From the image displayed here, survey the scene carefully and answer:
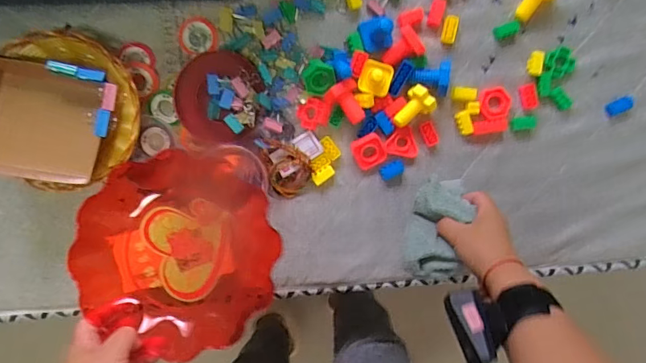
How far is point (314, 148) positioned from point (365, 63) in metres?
0.133

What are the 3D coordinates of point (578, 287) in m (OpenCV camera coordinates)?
(1.008, 0.417, 1.764)

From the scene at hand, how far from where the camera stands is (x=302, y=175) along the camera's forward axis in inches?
24.66

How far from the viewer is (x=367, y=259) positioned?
2.149 feet

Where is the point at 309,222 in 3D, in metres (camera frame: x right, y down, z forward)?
(-0.020, 0.059, 0.644)

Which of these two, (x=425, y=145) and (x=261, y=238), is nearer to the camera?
(x=261, y=238)

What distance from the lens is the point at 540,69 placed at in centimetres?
62.0

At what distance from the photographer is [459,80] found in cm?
63.0

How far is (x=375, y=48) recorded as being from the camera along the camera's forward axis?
0.596 m

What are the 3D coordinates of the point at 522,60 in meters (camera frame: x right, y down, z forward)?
(0.279, -0.170, 0.626)

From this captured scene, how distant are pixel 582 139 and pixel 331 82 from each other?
0.375 m

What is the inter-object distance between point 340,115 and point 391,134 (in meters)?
0.077

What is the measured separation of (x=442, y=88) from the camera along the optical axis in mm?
623

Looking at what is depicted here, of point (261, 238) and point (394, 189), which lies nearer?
point (261, 238)

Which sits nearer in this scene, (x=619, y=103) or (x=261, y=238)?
(x=261, y=238)

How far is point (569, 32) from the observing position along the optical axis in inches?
24.71

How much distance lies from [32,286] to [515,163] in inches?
28.29

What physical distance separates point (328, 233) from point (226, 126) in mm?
209

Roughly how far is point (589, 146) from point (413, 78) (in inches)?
11.10

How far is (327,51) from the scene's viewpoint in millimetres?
605

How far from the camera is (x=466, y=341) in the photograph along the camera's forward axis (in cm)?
42.3
